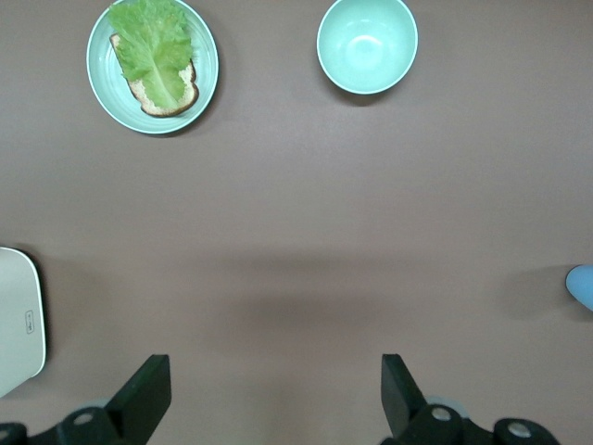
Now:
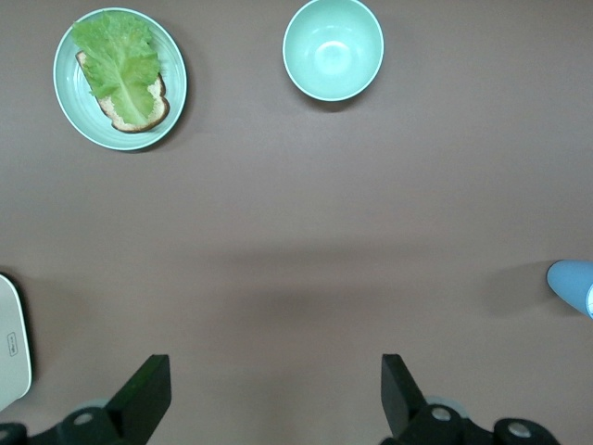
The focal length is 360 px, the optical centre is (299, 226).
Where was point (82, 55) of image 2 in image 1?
[115, 37]
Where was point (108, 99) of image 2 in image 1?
[139, 82]
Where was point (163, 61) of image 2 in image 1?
[195, 48]
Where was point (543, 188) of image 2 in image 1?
[567, 192]
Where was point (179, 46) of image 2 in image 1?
[212, 33]
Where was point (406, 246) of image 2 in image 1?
[426, 243]
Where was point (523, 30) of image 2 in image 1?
[556, 32]
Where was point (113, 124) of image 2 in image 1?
[142, 108]
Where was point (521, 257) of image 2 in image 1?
[541, 259]
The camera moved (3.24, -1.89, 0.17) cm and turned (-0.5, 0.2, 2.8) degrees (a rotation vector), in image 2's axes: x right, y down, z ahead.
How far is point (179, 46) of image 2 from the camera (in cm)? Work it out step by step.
Match in image 1: (212, 33)
Lens distortion: small
Corrected for the turn = (212, 33) rotated by (0.5, -0.2, -2.8) degrees = (201, 33)
Shift in x = 201 - 179 = 22 px
Pixels from centre = 201 - 299 = -98 px
Depth = (focal length * move right - pixels from centre * move ahead) / shift = (360 * 3.24 - (-98) * 0.17) / 22 = (1166.4 - (-16.66)) / 22 = 1183.06 / 22 = 53.8 cm
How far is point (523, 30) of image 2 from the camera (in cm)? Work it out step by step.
Match in image 1: (556, 32)
Lens distortion: small
Corrected for the turn = (556, 32) rotated by (0.5, -0.2, -2.8) degrees = (545, 16)
Shift in x = 545 - 523 = 22 px
Pixels from centre = 545 - 299 = 246 px
Depth = (focal length * move right - pixels from centre * move ahead) / shift = (360 * 3.24 - 246 * 0.17) / 22 = (1166.4 - 41.82) / 22 = 1124.58 / 22 = 51.1 cm
